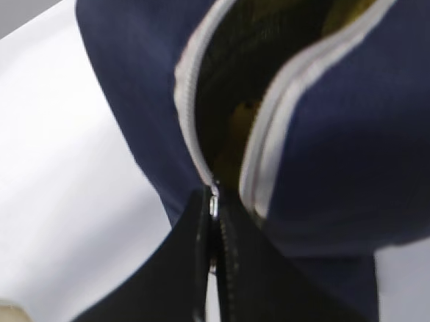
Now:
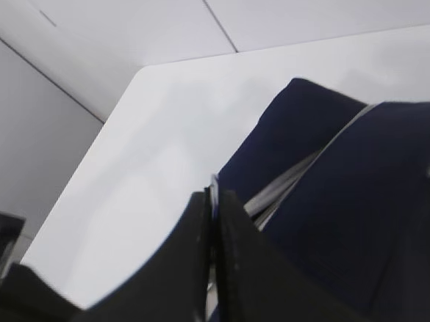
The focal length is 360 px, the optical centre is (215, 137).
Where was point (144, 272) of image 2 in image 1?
on the gripper
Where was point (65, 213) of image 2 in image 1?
[21, 40]
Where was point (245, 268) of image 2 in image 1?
on the gripper
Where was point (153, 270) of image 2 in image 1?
on the gripper
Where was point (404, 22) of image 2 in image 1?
out of view
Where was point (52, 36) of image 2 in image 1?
out of view
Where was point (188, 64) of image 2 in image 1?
out of view
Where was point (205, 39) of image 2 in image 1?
out of view
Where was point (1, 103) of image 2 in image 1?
out of view
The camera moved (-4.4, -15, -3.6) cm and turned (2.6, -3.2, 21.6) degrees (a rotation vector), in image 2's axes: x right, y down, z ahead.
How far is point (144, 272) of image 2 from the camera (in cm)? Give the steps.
Same point in image 1: it moves with the camera, so can't triangulate
Depth ~ 7.3 cm
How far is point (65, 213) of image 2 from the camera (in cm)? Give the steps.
Same point in image 1: (21, 40)
Lens distortion: small
Corrected for the turn = (21, 40) rotated by (-2.6, 3.2, -21.6) degrees = (29, 131)
Parallax in y = 131 - 213 = -82 px
Pixels from centre = 131 - 137 = -6 px
Depth = (focal length * move down - pixels from centre * move ahead) / parallax = (360 * (-15) - (-6) * (-3.6)) / (-82) = (-5400 - 21.6) / (-82) = -5421.6 / (-82) = 66.1 cm
